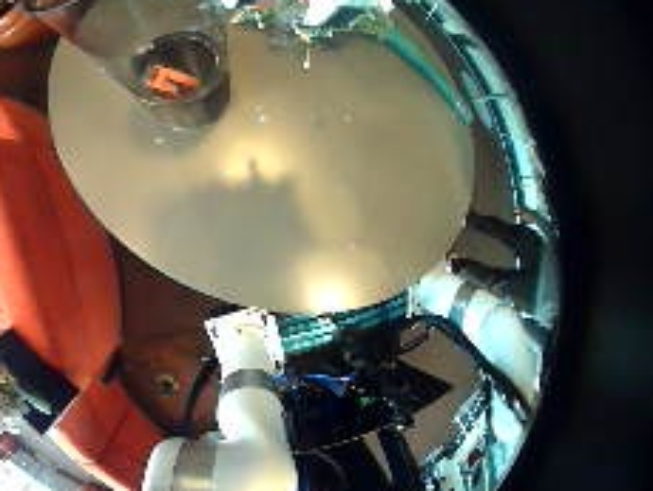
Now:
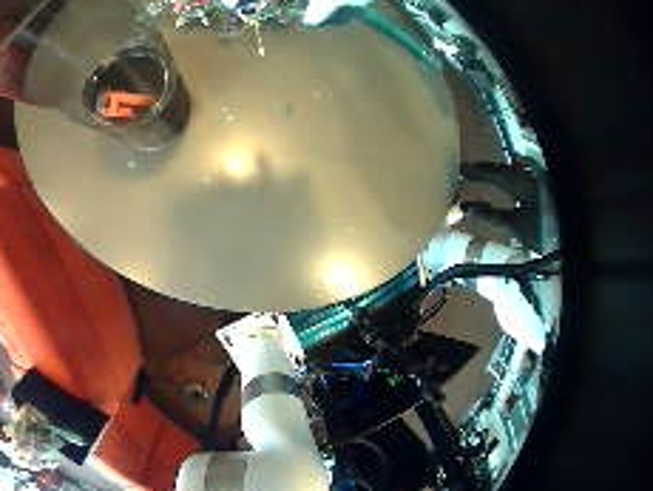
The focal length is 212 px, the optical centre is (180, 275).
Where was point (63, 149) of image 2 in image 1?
[93, 112]
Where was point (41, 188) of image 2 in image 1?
[60, 147]
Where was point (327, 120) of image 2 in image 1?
[352, 142]
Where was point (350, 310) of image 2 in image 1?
[336, 325]
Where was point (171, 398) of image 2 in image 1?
[141, 384]
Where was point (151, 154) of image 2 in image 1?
[181, 136]
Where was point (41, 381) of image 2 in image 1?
[17, 343]
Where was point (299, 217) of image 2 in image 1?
[307, 225]
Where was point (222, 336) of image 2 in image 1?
[210, 326]
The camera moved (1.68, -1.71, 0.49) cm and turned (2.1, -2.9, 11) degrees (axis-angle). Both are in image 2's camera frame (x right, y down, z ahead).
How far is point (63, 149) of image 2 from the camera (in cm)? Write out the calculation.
In image 1: (93, 112)
Lens distortion: too large to triangulate
Depth by eye: about 30.0 cm
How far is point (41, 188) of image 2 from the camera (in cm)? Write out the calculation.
In image 1: (60, 147)
Lens distortion: too large to triangulate
Depth by eye: about 33.2 cm
